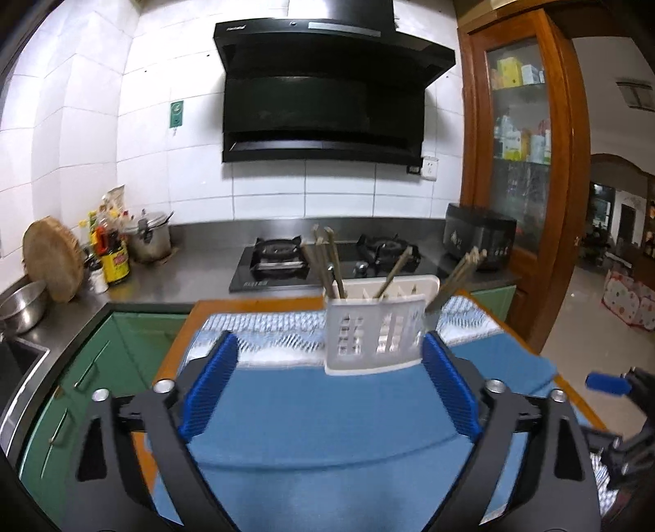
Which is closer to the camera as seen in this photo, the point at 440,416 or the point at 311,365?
the point at 440,416

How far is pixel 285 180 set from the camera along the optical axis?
3.507 ft

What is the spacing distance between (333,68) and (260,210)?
0.706m

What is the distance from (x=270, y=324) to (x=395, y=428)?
0.330m

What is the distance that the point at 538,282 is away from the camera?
77.8cm

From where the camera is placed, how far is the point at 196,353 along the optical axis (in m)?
0.406

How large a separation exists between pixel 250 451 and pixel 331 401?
144mm

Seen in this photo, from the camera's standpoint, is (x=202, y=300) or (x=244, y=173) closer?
(x=202, y=300)

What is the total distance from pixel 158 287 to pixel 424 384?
0.806 metres

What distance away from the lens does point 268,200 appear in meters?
1.088

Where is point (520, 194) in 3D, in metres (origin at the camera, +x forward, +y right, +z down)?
(0.883, 0.874, -0.319)

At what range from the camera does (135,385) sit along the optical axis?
658mm

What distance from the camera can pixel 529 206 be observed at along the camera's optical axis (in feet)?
2.773

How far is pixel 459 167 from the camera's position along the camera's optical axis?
1182 millimetres

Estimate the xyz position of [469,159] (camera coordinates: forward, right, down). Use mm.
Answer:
(1120, 746, -561)

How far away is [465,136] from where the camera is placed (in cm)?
110.5

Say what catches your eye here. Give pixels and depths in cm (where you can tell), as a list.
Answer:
- black appliance [478, 242]
- white slotted utensil holder [373, 335]: 36.7 cm
- gas hob [328, 262]: 31.8 cm
- metal bowl [21, 302]
- round chopping board [50, 258]
- pot [149, 242]: 80.1 cm

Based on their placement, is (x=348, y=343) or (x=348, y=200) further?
(x=348, y=200)
